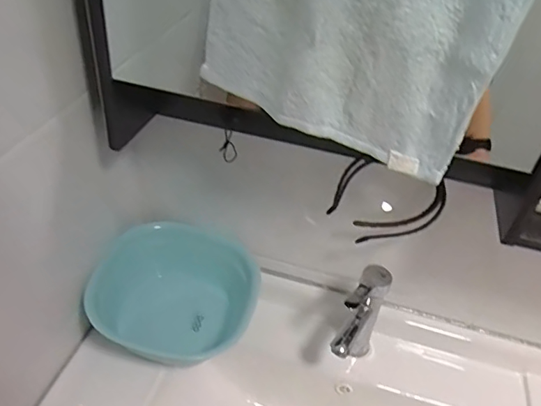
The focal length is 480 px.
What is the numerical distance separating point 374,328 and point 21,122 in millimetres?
574

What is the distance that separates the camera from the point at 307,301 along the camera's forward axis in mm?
788

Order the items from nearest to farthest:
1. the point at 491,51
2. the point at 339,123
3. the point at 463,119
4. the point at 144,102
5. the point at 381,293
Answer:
the point at 491,51
the point at 463,119
the point at 339,123
the point at 144,102
the point at 381,293

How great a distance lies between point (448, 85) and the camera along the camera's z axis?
43.7cm

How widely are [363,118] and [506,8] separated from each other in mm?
154

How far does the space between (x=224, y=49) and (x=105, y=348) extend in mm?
473

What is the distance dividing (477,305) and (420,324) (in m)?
0.093

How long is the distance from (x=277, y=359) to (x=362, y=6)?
0.538 meters

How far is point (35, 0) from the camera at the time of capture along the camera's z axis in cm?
53.8

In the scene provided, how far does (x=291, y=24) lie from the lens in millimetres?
452

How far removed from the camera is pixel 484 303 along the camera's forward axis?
0.761 metres

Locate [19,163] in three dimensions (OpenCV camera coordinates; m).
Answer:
(-0.264, -0.042, 0.509)

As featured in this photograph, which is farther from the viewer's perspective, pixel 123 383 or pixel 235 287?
pixel 235 287

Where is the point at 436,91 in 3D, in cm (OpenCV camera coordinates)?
(15.3, -10.2, 44.5)

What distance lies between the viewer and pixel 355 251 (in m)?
0.753

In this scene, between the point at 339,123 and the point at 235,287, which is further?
the point at 235,287

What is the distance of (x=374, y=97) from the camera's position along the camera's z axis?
1.506ft

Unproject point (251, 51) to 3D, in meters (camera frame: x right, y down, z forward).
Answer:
(-0.019, -0.151, 0.482)

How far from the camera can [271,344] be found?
75.7 centimetres

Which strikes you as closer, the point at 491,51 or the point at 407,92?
the point at 491,51

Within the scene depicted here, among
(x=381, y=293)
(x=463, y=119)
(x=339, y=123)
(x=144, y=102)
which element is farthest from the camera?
(x=381, y=293)

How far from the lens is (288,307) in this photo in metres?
0.778

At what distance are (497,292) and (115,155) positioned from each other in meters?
0.619
